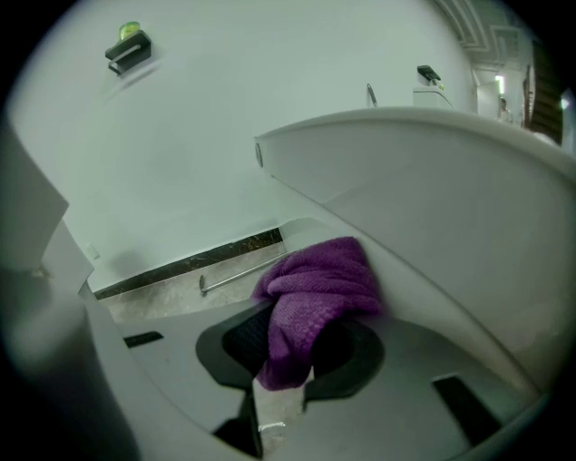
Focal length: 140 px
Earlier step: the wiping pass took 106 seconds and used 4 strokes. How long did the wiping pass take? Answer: 106 seconds
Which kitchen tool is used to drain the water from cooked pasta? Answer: A colander
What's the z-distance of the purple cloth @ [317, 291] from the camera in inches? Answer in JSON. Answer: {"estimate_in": 3.3}
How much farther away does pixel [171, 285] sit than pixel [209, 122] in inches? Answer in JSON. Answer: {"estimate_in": 8.4}
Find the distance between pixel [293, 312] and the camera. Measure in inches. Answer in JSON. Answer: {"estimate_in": 3.1}
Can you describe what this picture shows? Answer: A fisheye view from a gripper shows its dark fingertips around a bunched-up cloth, next to a smooth white curved surface and a plain pale wall.
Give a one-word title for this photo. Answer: Gripping
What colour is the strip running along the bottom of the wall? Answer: Dark brown or black
